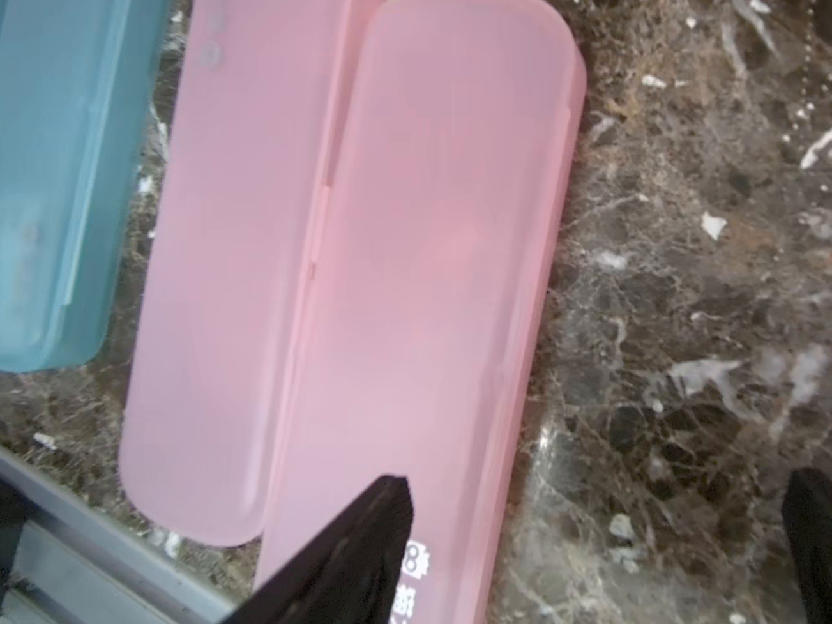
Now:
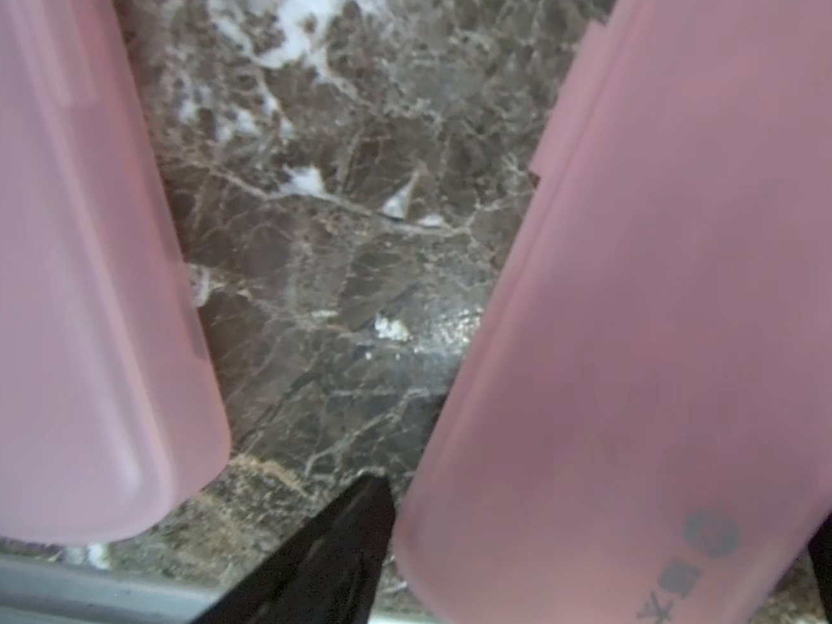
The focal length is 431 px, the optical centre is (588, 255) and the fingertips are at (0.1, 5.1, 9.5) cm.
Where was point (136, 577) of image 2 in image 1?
[190, 572]
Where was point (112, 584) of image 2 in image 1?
[171, 571]
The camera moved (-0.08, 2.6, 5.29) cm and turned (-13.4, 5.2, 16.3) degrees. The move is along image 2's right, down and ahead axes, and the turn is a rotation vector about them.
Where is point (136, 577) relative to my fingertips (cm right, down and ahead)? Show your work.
Match in image 1: (190, 572)
Lens distortion: small, but non-square pixels can throw off triangulation
Depth ≈ 13.4 cm
Right of the camera ≈ -14.2 cm
Down from the camera ≈ 9.4 cm
Offset = (right, down, depth) - fingertips = (-14.2, 9.4, 13.4) - (0.1, 5.1, 9.5) = (-14.3, 4.3, 3.9) cm
Would the fingertips close on that exact spot? no
